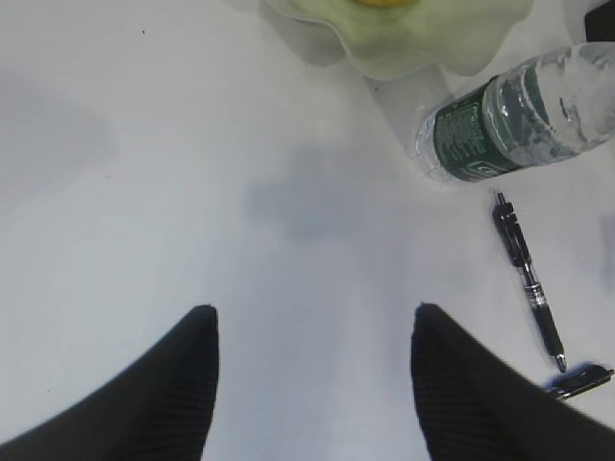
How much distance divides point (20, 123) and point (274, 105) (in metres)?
0.151

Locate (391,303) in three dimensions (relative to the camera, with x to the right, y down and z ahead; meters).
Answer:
(0.059, 0.062, 0.334)

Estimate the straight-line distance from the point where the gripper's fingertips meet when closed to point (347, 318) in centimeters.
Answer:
20.7

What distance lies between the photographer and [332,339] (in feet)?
1.042

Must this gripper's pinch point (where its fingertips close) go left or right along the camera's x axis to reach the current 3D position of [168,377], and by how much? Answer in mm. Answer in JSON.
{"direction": "left", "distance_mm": 27}

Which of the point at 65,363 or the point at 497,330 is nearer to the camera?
the point at 65,363

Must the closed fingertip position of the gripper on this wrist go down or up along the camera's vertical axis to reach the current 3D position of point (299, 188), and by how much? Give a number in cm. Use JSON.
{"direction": "up", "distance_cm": 5.0}

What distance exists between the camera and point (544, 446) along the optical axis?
64 mm

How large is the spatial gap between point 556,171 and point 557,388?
0.173 m

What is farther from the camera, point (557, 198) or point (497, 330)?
point (557, 198)

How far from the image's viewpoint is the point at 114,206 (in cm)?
28.3

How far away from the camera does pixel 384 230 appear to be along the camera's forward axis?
33.8cm

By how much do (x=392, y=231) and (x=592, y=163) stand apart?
20.3 centimetres

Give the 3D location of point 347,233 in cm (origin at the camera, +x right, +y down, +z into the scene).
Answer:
(2.8, 1.3, 32.9)

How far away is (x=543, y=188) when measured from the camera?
38.9 cm

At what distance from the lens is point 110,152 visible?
0.937 feet

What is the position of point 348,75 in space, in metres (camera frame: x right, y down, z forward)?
(0.029, -0.101, 0.343)

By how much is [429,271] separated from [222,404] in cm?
16.9

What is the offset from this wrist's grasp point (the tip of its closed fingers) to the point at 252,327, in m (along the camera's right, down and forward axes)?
(-0.038, 0.040, 0.181)

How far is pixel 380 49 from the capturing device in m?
0.351

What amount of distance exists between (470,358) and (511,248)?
11.93 inches

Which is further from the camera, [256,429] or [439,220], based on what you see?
[439,220]

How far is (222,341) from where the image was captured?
0.967ft

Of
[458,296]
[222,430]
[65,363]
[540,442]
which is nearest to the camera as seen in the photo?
[540,442]

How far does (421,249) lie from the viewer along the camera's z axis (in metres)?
0.346

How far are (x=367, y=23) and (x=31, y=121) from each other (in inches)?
9.19

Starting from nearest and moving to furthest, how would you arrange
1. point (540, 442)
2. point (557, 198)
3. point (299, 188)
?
point (540, 442), point (299, 188), point (557, 198)
